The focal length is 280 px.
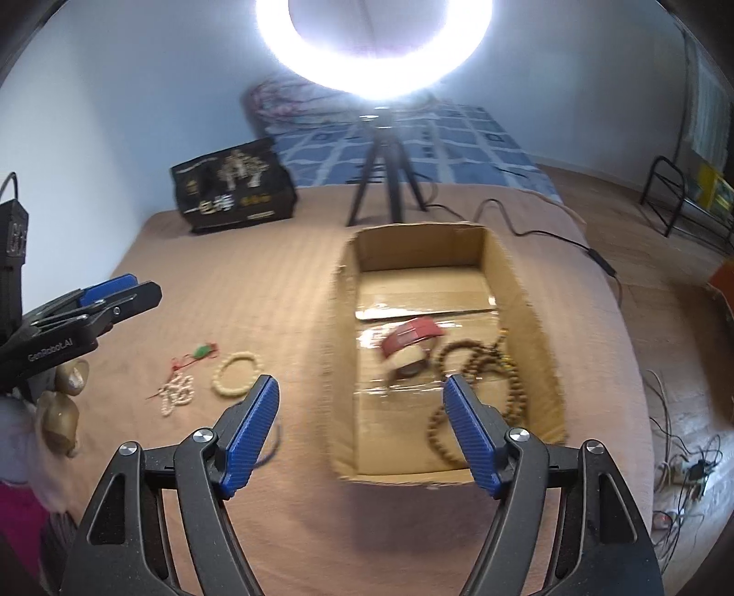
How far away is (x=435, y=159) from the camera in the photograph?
24.46 inches

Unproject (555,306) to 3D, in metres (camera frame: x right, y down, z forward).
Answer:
(0.241, 0.003, 0.289)

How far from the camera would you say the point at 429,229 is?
0.31 meters

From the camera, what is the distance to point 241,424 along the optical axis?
80 mm

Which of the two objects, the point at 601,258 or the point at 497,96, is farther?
the point at 497,96

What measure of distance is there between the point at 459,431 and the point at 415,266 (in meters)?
0.28

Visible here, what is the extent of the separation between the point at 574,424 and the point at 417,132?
89.1 centimetres

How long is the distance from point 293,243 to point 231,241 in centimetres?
13.4

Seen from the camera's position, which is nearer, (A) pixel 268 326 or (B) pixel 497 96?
(A) pixel 268 326

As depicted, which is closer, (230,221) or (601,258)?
(601,258)

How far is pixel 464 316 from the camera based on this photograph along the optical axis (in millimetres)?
293

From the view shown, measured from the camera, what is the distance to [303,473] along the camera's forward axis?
213 mm

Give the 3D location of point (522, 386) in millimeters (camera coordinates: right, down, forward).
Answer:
(148, 75, 221)

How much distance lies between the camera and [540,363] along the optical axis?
20.0cm

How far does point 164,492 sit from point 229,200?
1.539ft

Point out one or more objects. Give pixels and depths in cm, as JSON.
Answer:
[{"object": "open brown cardboard box", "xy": [510, 278], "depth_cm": 25.7}]

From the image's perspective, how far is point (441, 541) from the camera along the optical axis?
0.16 metres

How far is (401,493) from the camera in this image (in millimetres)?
194
